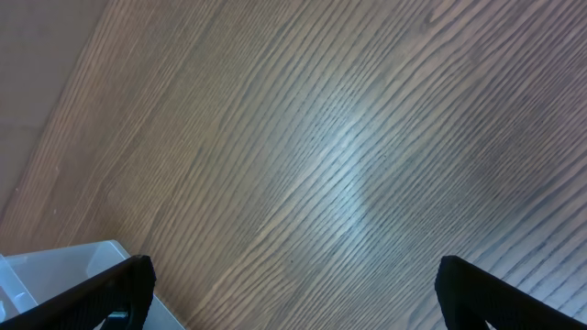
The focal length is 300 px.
Q: Does the spot at pixel (x=562, y=62) fall at a range of less than 0.13 m from the camera? Answer yes or no.
A: no
Q: What's the z-distance of the spot at pixel (x=249, y=262) from the camera? Measure in meters. Answer in a sentence.
A: The photo places the spot at pixel (x=249, y=262) at a depth of 0.337 m.
Q: How far from the camera would you say the spot at pixel (x=404, y=121) is? Measure in meters. Answer in a sentence.
A: The photo places the spot at pixel (x=404, y=121) at a depth of 0.276 m.
Q: Where along the depth axis is the spot at pixel (x=527, y=211), counting from the camera? Measure in meters. Answer in a sentence.
A: From the lens, the spot at pixel (x=527, y=211) is about 0.243 m away.
